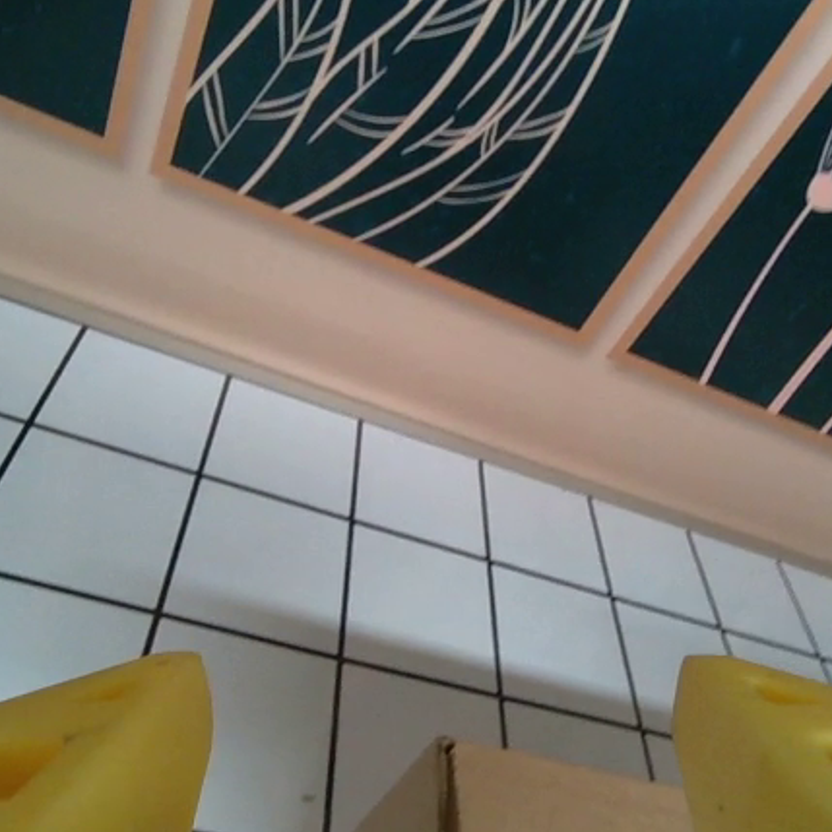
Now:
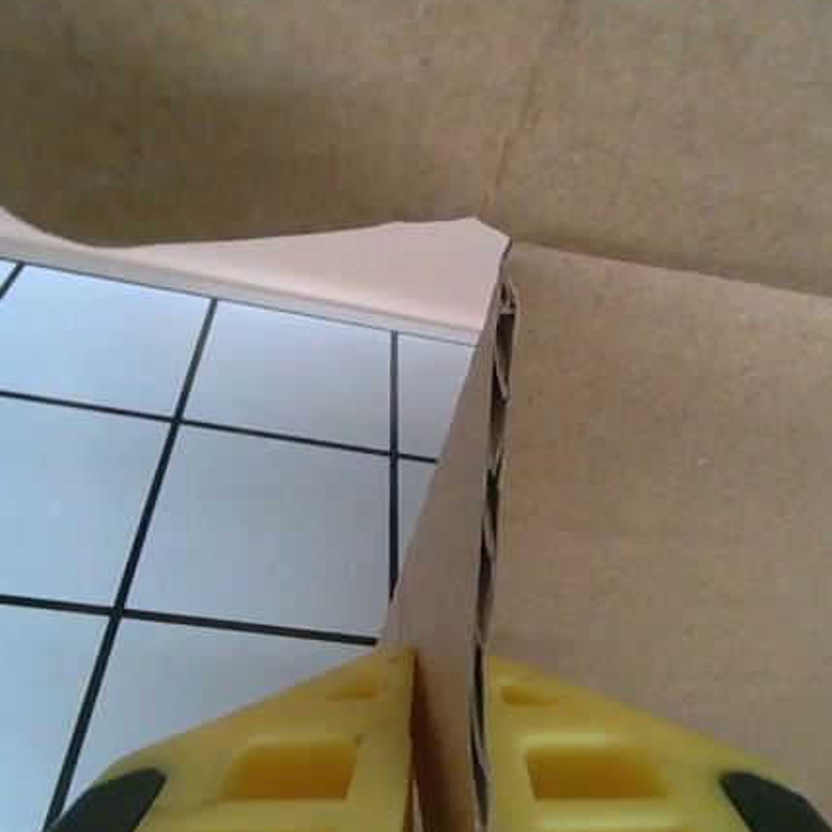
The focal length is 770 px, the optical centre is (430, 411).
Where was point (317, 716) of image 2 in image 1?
on the gripper
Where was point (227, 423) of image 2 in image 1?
[235, 481]
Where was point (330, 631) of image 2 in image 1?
[299, 644]
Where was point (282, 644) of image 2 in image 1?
[266, 649]
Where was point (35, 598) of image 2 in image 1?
[103, 596]
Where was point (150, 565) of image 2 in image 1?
[183, 580]
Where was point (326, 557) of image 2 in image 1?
[299, 591]
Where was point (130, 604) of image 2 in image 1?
[166, 608]
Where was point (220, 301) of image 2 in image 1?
[234, 378]
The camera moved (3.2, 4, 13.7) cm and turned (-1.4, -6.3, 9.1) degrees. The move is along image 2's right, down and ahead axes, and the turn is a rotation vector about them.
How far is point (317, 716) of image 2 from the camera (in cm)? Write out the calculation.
Same point in image 1: it moves with the camera, so can't triangulate
Depth by eye ~ 7.4 cm
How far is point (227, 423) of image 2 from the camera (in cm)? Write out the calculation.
Same point in image 1: (235, 481)
Lens distortion: small
Corrected for the turn = (235, 481) rotated by (1.4, 6.3, -9.1) degrees = (335, 484)
Disparity in x = 335 - 227 = 108 px
Pixels from centre = 335 - 430 = -95 px
Depth = (focal length * move right - pixels from centre * move ahead) / disparity = (770 * 3.2 - (-95) * 13.7) / 108 = (2464 - (-1301.5)) / 108 = 3765.5 / 108 = 34.9 cm
